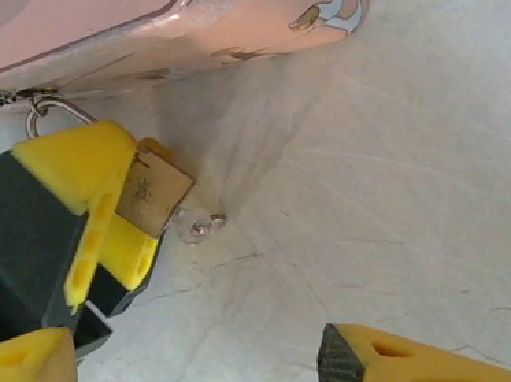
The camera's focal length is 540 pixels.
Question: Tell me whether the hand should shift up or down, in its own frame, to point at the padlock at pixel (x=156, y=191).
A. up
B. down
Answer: B

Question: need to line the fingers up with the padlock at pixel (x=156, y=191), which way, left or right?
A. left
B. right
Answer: A

